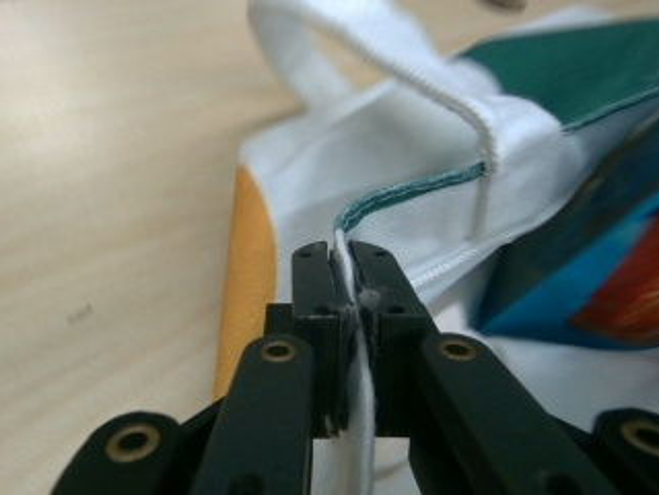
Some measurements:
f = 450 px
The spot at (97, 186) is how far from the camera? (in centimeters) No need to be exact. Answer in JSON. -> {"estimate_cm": 18}
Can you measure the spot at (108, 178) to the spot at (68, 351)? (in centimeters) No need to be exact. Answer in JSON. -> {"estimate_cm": 8}
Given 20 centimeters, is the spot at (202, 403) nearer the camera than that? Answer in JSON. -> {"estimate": true}
